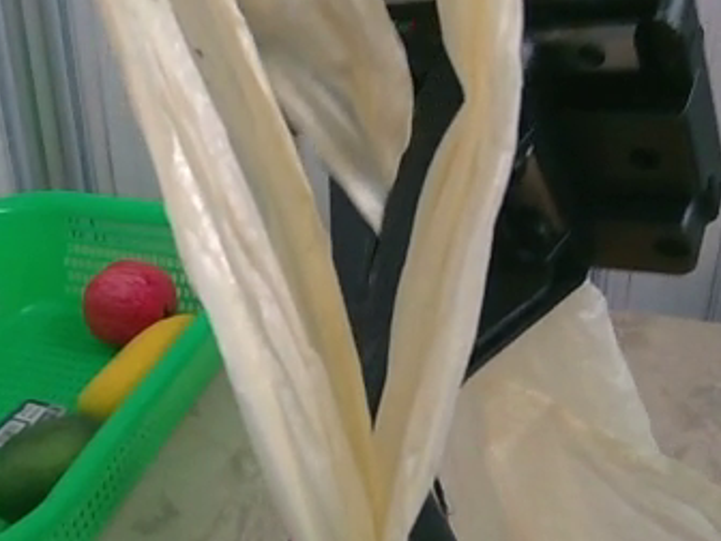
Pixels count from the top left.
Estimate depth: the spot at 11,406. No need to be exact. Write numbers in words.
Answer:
Twenty-four inches.
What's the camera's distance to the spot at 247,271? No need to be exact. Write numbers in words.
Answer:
Three inches.
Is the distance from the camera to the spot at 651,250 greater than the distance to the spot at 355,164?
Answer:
Yes.
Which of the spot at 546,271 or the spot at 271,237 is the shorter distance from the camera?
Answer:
The spot at 271,237.
